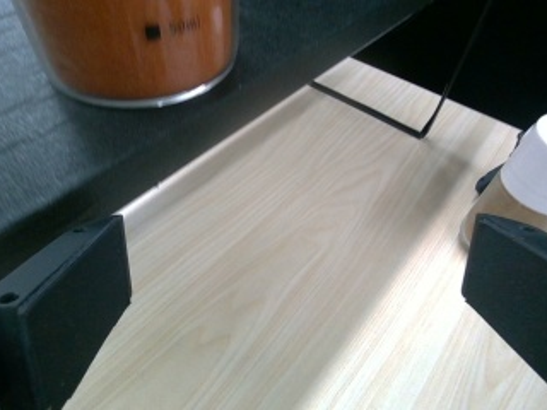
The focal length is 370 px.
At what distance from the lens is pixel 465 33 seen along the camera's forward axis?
0.51m

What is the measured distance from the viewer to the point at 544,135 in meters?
0.24

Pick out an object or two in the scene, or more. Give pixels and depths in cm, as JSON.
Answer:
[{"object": "orange jar", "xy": [132, 46], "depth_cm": 9.9}]

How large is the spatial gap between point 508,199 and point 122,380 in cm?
29.1

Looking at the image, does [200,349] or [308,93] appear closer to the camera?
[200,349]

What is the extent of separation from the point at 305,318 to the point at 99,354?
0.14 metres

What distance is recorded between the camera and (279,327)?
0.27m

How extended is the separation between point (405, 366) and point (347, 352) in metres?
0.04

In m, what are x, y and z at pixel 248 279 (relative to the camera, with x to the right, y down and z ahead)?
(-0.020, 0.058, 0.290)

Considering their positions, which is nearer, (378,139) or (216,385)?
(216,385)

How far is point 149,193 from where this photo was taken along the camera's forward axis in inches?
13.48

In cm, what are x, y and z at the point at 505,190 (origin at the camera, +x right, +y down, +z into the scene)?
(16.6, -1.0, 27.1)

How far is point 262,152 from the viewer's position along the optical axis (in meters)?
0.39

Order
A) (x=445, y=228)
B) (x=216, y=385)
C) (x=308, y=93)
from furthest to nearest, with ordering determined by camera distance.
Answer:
(x=308, y=93) > (x=445, y=228) > (x=216, y=385)

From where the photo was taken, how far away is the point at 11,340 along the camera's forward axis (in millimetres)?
55

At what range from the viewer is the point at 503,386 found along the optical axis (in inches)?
9.86

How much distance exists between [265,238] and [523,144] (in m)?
0.20

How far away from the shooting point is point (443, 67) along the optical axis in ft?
1.79
